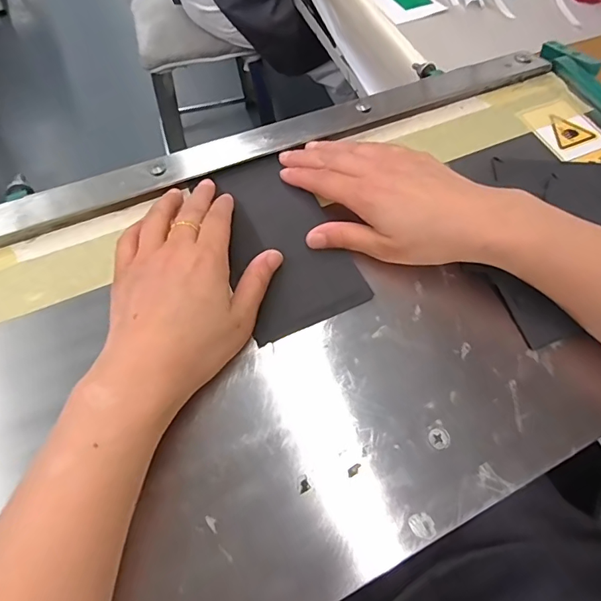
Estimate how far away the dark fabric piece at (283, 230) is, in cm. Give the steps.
Opposite edges: (247, 162), (316, 324)
True span ~ 12.8 cm
Span in the image = sqrt((316 - 247)**2 + (324 - 162)**2) = 176 px
Focal length ~ 460 px
Depth = focal length * true span / span in the image = 460 * 12.8 / 176 = 33.5 cm
